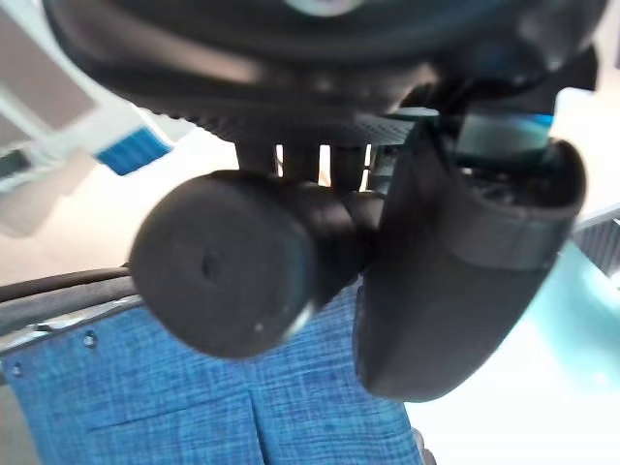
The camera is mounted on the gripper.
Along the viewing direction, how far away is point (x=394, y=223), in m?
Around 0.062 meters.

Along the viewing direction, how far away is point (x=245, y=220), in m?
Around 0.047 meters.

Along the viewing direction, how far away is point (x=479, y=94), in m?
Around 0.050 meters.

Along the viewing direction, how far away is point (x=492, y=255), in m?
Around 0.050 meters.

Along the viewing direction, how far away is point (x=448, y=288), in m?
Around 0.056 meters.

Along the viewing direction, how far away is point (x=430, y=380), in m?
Around 0.073 meters.

